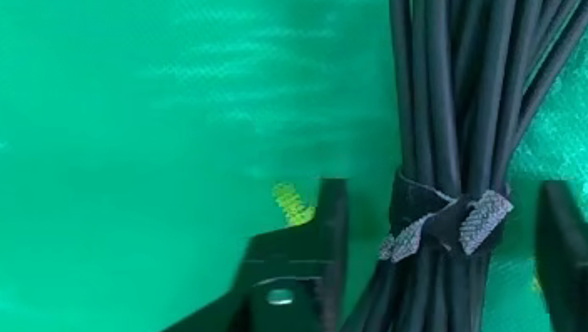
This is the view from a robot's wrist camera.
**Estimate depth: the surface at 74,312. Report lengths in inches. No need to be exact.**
8 inches

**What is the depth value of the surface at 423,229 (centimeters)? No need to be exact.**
15 centimeters

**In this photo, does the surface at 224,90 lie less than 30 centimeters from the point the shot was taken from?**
yes

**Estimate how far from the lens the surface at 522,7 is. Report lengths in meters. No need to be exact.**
0.14 meters

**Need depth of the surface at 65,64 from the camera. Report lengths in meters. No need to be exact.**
0.18 meters

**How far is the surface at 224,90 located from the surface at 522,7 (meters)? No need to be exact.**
0.07 meters

